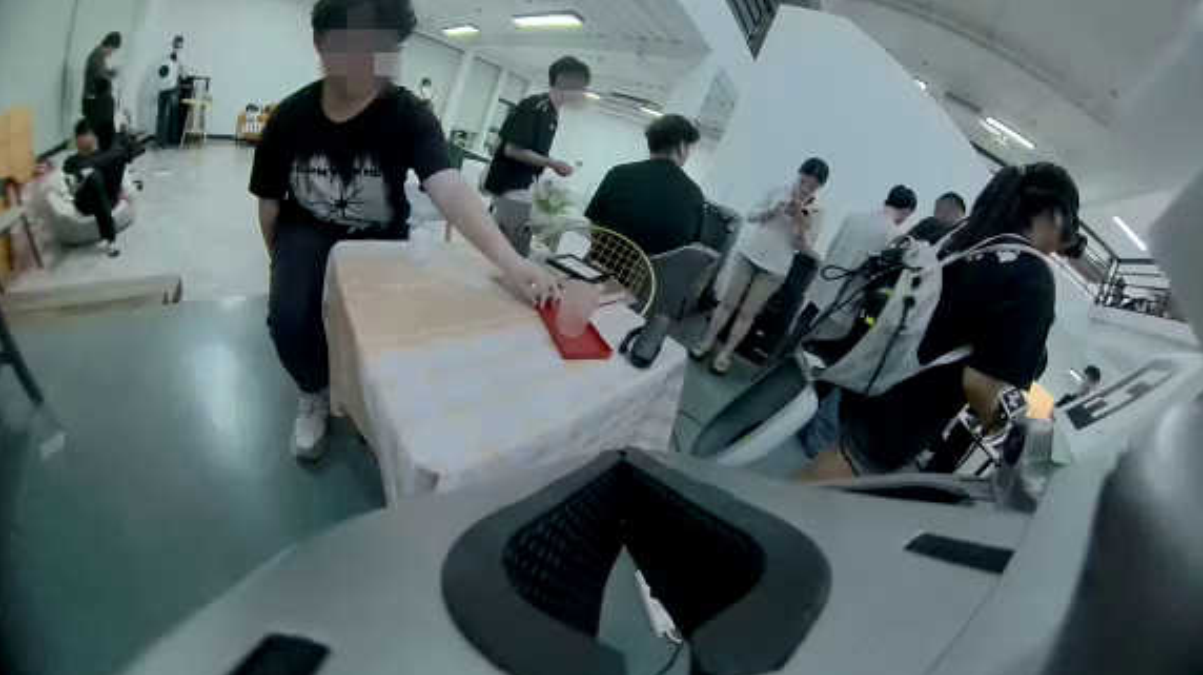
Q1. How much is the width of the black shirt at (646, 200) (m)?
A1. 0.461 m.

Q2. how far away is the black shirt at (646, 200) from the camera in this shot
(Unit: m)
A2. 1.294 m.

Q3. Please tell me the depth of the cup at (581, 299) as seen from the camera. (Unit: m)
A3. 0.607 m.

